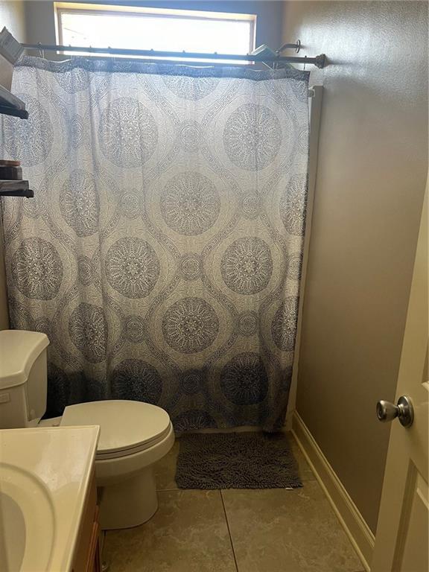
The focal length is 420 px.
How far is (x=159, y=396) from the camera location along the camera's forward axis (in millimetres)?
2279

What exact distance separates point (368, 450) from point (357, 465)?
4.9 inches

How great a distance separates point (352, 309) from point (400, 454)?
2.50 ft

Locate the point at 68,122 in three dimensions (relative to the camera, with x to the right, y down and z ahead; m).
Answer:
(-0.66, -0.74, 1.90)

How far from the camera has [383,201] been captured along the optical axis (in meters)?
1.44

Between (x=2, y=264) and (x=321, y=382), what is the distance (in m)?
1.63

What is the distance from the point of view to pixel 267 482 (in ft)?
6.56

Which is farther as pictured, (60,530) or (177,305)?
(177,305)

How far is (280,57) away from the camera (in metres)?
1.92

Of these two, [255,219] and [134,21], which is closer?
[255,219]

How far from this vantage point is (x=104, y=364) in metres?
2.18

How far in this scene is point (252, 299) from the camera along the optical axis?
2189 mm

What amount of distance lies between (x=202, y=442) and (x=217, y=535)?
0.62m

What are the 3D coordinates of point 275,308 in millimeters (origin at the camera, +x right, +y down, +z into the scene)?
(324, 120, 2215)

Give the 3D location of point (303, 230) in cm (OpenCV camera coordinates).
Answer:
(45, -28, 211)

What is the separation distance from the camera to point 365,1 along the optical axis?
4.97 feet

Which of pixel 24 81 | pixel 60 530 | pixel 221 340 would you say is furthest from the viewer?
pixel 221 340

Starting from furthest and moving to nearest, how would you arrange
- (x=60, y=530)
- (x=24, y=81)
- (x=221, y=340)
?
(x=221, y=340) → (x=24, y=81) → (x=60, y=530)

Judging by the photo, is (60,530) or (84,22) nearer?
(60,530)

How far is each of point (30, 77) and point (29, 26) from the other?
73cm

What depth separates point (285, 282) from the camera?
218 cm

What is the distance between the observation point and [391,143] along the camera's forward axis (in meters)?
1.39

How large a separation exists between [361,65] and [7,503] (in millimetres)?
1748
